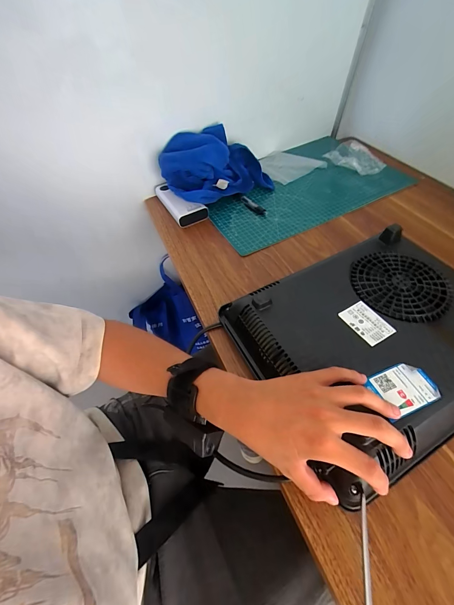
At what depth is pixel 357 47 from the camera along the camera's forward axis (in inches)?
24.76

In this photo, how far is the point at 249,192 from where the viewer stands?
0.62 metres

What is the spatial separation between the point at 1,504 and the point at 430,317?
46.0 cm

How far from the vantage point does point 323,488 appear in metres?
0.26

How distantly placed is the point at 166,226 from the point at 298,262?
29.3cm

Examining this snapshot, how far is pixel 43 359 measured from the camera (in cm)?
28.6

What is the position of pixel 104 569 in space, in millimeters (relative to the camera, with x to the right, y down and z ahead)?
(-117, 254, 266)

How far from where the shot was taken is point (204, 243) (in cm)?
54.5

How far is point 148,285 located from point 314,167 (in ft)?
1.92

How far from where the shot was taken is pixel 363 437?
0.25 meters

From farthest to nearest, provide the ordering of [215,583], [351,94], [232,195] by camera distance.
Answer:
1. [351,94]
2. [232,195]
3. [215,583]

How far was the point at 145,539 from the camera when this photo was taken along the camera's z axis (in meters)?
0.34

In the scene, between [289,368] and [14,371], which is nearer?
[14,371]

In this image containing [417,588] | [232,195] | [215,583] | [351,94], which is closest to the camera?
[417,588]

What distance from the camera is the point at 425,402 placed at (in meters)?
0.28

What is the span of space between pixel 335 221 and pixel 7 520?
1.962 ft

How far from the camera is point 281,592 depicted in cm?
34.0

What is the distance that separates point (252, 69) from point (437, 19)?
1.754ft

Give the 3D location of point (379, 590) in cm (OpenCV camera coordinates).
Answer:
(13.0, 24.7, 23.9)

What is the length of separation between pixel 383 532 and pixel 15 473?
33.4 centimetres

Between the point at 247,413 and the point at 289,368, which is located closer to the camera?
the point at 247,413

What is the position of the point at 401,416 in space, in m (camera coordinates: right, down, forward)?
(0.168, 0.110, 0.268)

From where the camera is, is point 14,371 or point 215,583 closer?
point 14,371
